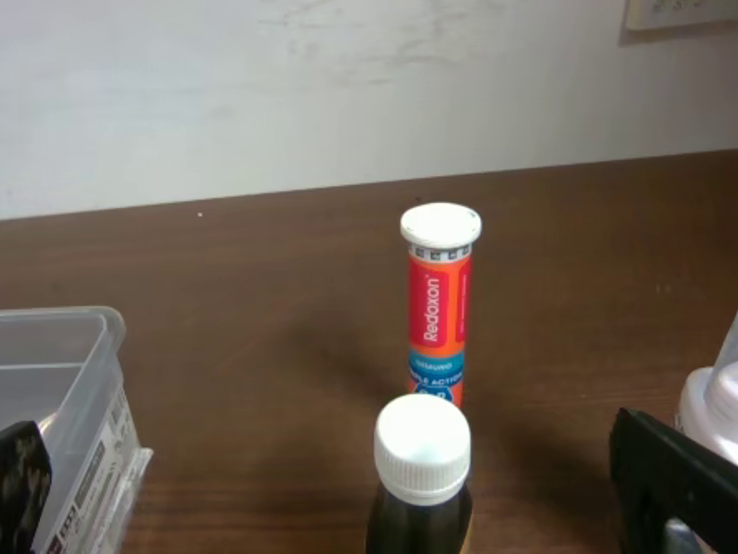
the dark white-capped bottle at (421,464) position wrt fingertips ... right 3 centimetres / down 5 centimetres / forward 5 centimetres
the white-capped orange tube at (439,315) left-right offset ... right 6 centimetres
